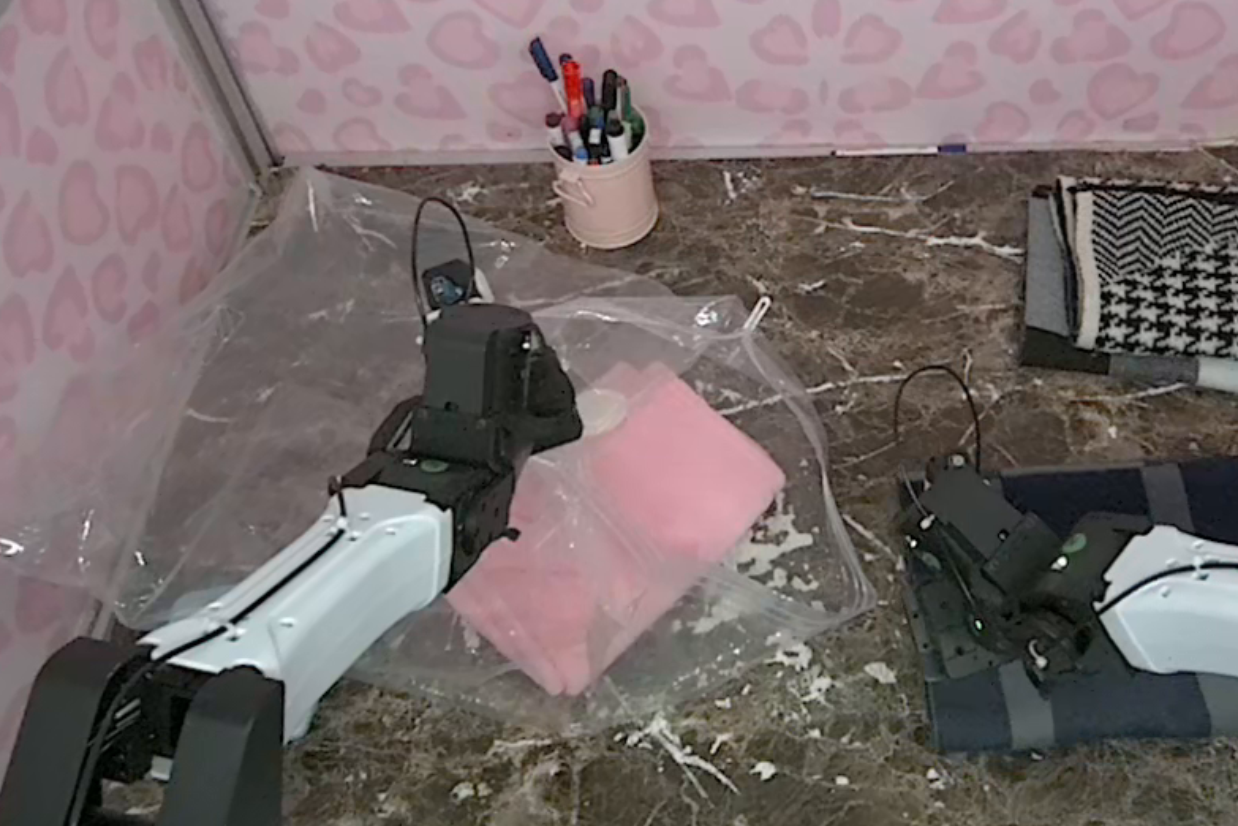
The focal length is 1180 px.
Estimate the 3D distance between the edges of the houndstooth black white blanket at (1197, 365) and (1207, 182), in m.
0.182
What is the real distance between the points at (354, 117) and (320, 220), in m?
0.135
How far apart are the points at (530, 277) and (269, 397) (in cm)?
25.4
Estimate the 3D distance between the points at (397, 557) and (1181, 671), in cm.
40.8
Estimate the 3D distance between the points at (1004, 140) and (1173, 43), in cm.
19.4
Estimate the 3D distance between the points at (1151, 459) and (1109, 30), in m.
0.426
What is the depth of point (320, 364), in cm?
106.9
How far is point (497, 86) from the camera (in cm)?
120.3
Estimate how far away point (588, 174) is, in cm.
108.8
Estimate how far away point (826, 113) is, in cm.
124.2
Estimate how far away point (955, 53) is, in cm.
117.7
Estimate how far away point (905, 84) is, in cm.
121.6
